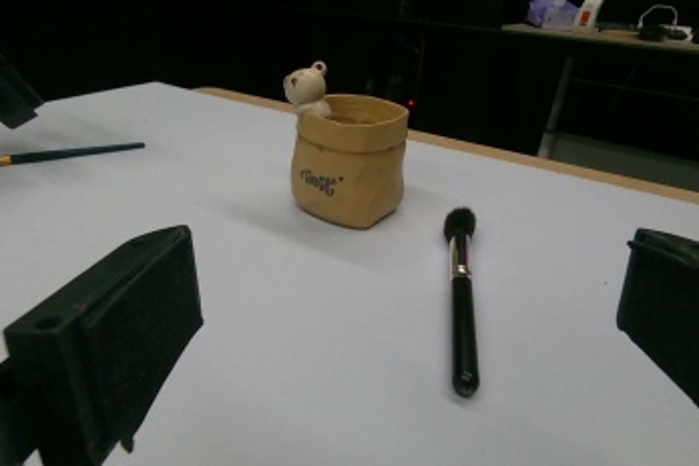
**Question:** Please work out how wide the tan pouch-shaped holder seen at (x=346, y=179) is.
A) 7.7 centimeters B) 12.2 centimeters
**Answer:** A

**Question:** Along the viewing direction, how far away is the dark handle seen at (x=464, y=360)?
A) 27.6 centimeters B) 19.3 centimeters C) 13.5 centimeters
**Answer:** B

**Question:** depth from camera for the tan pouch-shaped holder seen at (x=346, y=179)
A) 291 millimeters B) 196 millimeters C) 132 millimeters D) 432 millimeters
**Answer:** A

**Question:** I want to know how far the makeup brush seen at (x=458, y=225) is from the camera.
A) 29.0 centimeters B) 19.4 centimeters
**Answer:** A

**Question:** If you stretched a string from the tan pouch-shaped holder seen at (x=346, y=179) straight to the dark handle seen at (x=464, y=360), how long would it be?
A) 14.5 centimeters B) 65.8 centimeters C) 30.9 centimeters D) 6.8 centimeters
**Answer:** A

